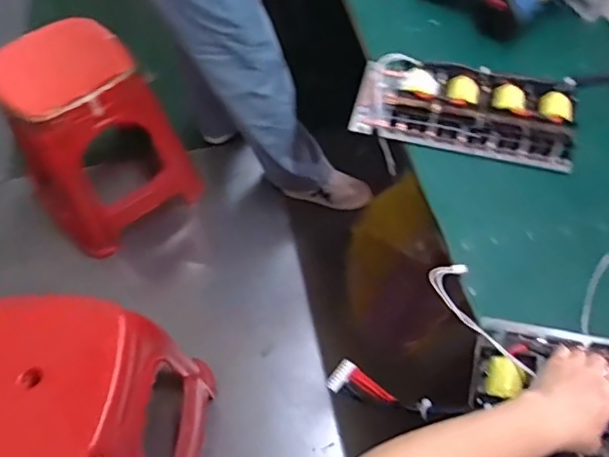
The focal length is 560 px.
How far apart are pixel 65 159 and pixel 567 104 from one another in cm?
106.4

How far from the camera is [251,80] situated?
1239 millimetres

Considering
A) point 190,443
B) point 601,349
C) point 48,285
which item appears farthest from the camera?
point 48,285

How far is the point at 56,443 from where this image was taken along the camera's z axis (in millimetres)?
834

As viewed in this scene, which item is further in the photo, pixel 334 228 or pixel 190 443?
pixel 334 228

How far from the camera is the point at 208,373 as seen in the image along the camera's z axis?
1.282 meters

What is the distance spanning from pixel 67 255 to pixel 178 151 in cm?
47.7

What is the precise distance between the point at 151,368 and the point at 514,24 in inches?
31.86

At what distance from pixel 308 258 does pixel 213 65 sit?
596 mm

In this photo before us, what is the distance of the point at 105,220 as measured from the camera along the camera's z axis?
139.8cm

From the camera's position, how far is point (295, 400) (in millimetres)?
1284

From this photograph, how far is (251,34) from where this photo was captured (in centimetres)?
116.0

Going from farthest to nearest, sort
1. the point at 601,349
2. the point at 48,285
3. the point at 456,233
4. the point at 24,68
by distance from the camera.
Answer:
1. the point at 48,285
2. the point at 24,68
3. the point at 456,233
4. the point at 601,349

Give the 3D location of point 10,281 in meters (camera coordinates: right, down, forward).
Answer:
(-0.767, 0.139, 1.483)

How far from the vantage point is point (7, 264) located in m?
1.520

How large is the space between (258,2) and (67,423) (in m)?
0.855

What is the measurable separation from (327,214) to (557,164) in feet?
2.835

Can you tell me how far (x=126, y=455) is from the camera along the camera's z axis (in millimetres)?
889

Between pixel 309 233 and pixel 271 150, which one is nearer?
pixel 271 150

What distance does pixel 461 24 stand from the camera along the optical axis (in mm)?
877

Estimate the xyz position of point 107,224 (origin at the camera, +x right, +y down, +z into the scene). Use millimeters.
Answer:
(-492, -10, 1406)

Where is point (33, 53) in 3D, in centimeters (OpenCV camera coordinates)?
(-58.8, -38.1, 123.0)

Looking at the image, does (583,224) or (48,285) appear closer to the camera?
(583,224)
